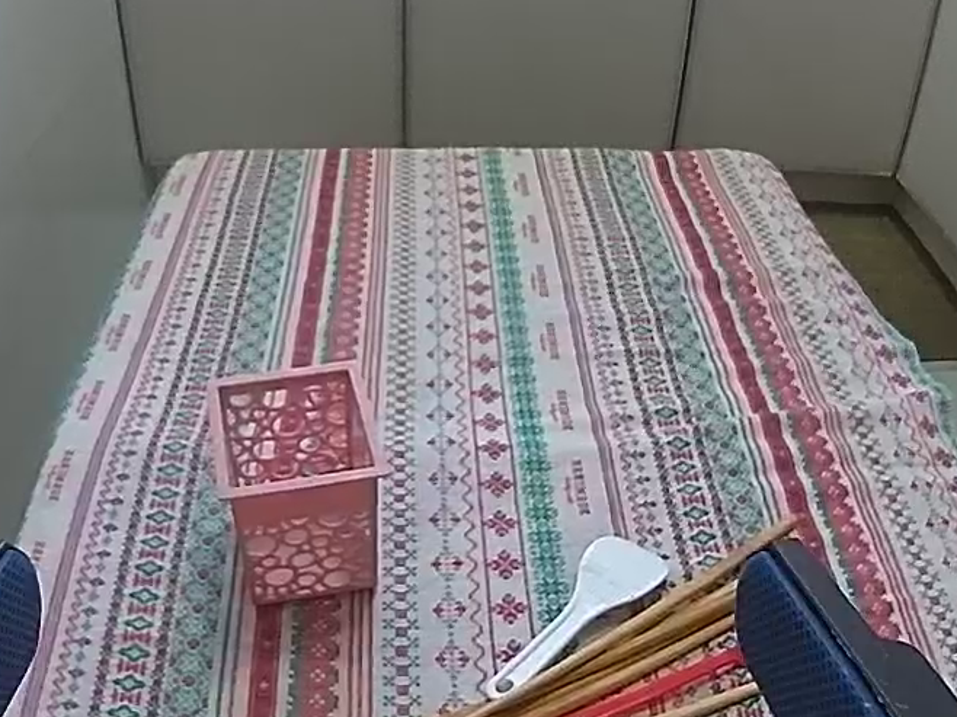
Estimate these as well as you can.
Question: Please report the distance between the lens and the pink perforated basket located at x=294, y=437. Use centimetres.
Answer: 47.2 centimetres

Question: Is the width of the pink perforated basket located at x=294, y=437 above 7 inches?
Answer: No

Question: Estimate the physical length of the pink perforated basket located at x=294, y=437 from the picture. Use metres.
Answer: 0.118 metres

